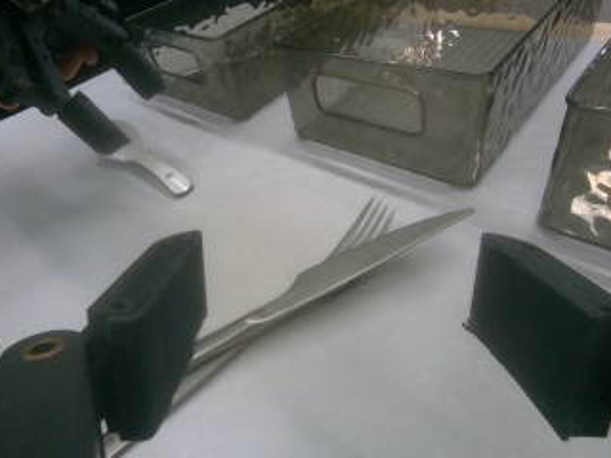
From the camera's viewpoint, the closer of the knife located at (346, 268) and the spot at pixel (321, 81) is the knife located at (346, 268).
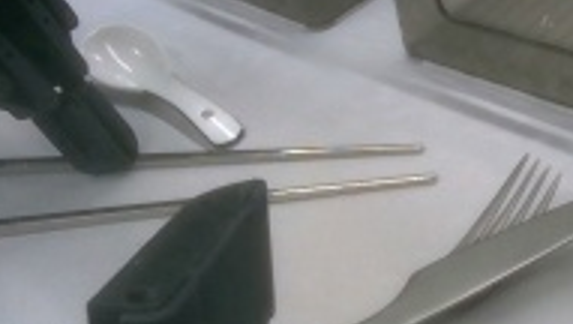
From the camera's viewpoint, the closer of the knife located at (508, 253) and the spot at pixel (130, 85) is the knife located at (508, 253).
